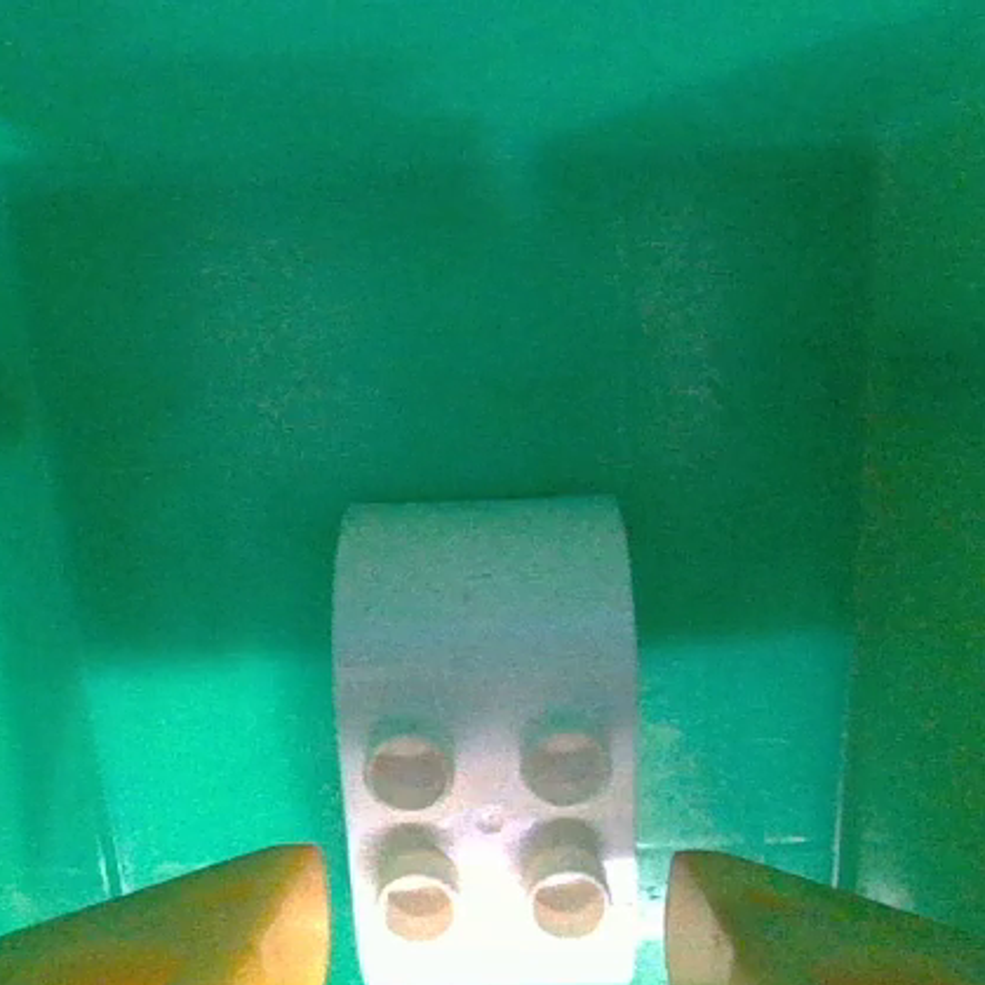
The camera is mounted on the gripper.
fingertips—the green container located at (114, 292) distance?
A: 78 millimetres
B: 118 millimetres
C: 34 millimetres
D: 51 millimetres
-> A
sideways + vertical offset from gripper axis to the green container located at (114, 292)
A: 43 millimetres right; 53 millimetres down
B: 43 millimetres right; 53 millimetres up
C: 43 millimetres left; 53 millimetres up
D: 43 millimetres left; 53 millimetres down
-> C
